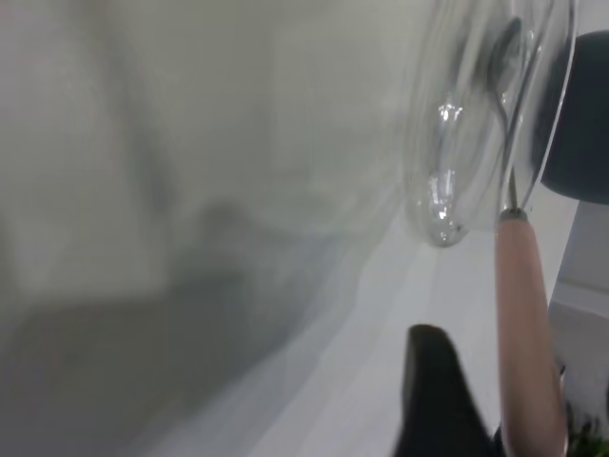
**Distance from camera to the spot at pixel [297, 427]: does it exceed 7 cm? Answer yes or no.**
Yes

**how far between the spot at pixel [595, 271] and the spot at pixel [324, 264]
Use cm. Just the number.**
155.9

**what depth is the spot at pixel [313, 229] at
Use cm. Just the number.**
14.4

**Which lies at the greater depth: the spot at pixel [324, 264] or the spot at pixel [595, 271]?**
spot at pixel [595, 271]

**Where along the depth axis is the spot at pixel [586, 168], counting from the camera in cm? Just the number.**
30.2

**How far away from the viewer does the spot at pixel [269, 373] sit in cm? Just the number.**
14.3

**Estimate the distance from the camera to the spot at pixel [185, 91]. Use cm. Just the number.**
9.3

